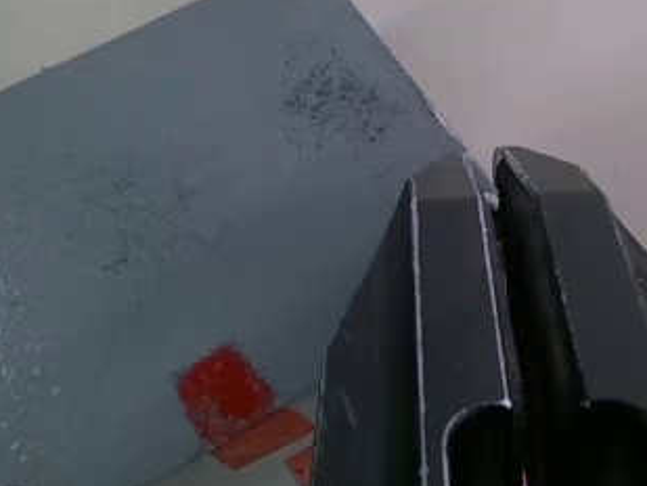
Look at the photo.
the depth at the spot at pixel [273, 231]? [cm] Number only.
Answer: 10.9
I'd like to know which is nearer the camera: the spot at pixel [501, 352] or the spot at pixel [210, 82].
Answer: spot at pixel [501, 352]
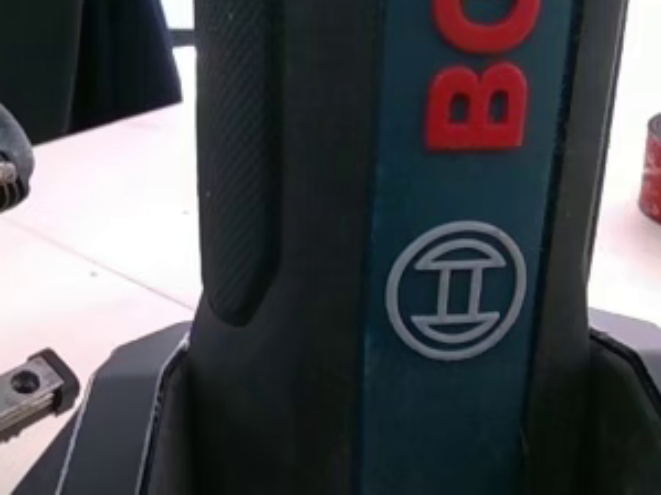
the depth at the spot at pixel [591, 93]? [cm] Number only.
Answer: 6.9
